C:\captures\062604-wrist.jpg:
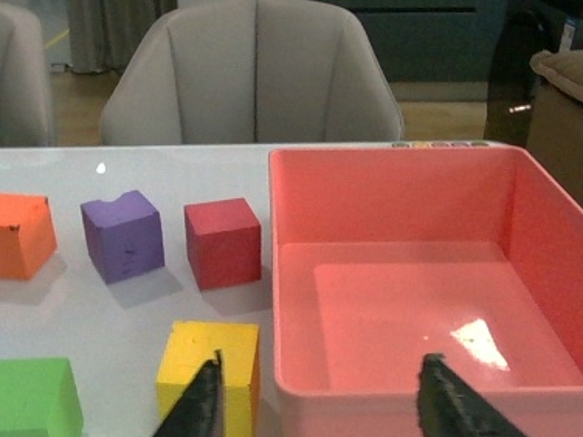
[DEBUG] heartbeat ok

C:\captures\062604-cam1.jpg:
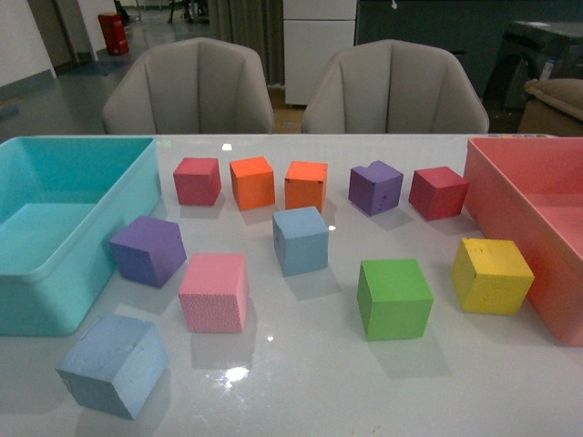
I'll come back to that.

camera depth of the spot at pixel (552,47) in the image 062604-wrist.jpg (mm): 1941
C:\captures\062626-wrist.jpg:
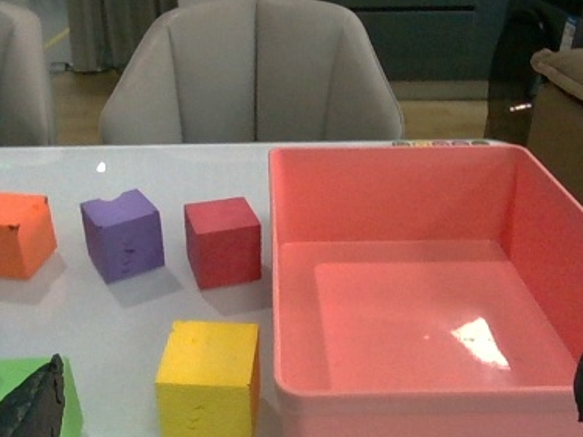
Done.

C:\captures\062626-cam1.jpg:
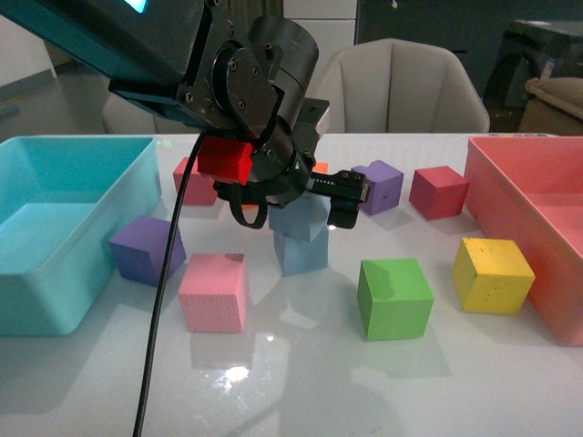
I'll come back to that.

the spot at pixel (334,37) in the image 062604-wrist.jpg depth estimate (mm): 1057
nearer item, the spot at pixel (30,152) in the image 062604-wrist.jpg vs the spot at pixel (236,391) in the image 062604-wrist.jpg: spot at pixel (236,391) in the image 062604-wrist.jpg
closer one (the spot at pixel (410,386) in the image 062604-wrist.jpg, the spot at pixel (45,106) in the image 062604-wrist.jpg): spot at pixel (410,386) in the image 062604-wrist.jpg
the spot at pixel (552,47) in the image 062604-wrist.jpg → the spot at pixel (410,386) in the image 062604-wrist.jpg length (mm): 1759
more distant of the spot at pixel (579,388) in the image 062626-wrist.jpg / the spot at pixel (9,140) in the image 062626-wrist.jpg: spot at pixel (9,140) in the image 062626-wrist.jpg
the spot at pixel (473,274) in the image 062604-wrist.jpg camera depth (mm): 592
